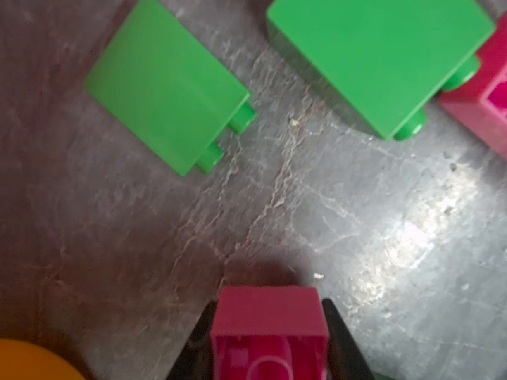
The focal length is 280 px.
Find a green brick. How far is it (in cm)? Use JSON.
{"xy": [157, 79], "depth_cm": 7.9}
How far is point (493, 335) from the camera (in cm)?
10.6
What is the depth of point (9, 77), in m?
0.096
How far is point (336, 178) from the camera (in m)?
0.098
